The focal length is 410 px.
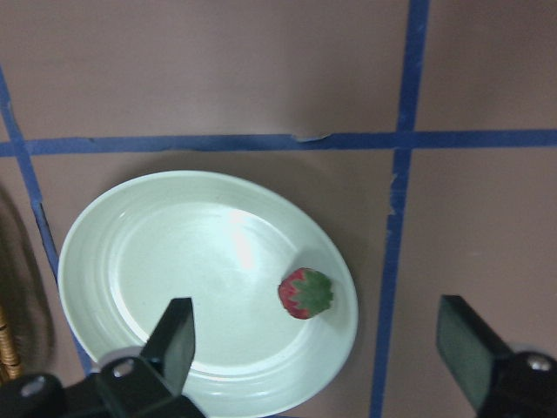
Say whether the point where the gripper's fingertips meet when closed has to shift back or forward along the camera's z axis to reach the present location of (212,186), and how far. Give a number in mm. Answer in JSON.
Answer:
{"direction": "forward", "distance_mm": 77}

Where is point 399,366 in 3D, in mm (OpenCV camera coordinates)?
(83, 116, 298)

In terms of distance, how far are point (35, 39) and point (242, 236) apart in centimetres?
16.3

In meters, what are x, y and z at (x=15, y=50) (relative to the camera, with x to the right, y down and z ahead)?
(-0.154, -0.090, 0.231)

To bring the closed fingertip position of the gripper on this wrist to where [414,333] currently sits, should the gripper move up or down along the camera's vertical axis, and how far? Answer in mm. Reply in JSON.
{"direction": "down", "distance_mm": 49}

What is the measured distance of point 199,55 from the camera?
22.1cm

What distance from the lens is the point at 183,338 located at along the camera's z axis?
0.128 metres

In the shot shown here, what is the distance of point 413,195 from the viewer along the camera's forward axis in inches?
9.48

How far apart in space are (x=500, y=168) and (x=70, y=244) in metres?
0.262

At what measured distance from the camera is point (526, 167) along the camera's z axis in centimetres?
22.6

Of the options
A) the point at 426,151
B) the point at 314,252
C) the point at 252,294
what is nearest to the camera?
the point at 426,151

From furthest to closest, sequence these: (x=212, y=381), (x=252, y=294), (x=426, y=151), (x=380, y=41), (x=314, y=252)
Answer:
1. (x=212, y=381)
2. (x=252, y=294)
3. (x=314, y=252)
4. (x=426, y=151)
5. (x=380, y=41)

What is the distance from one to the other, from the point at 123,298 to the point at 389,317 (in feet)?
0.617

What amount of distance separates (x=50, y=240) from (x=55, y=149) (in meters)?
0.071

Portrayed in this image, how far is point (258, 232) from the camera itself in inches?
10.05

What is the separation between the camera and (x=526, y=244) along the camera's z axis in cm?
24.6

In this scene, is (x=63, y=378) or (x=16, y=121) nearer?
(x=16, y=121)

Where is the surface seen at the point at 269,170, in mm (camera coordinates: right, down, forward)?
(-10, -22, 244)

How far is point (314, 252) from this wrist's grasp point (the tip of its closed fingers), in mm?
91

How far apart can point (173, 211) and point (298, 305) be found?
0.322ft

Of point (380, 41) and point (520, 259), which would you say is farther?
point (520, 259)

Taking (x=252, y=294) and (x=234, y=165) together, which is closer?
(x=234, y=165)

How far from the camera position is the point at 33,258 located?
11.58 inches

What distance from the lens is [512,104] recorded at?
0.213m

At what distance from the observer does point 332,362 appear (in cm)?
27.8

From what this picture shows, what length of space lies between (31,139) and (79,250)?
0.247 feet

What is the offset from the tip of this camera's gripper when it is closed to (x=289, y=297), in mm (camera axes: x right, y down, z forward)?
(-9, 18, 96)
